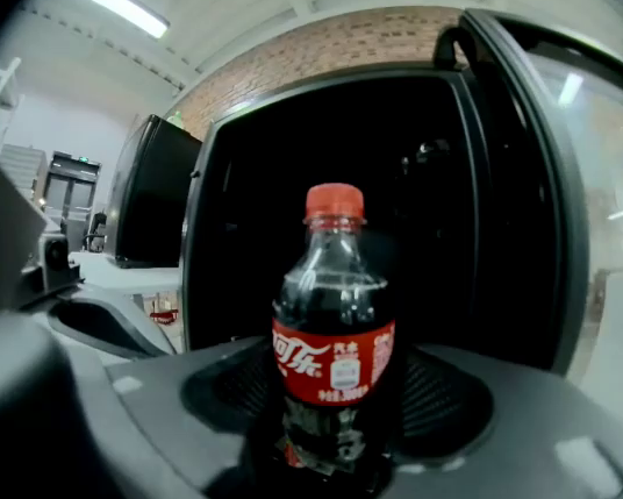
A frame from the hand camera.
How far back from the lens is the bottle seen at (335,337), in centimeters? 5.8 centimeters
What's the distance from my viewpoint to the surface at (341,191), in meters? 0.077 meters
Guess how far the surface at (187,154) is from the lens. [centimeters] 54.7 centimeters
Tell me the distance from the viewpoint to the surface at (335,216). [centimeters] 7.7 centimeters
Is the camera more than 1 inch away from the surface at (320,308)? yes
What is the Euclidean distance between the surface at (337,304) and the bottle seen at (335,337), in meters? 0.012 meters
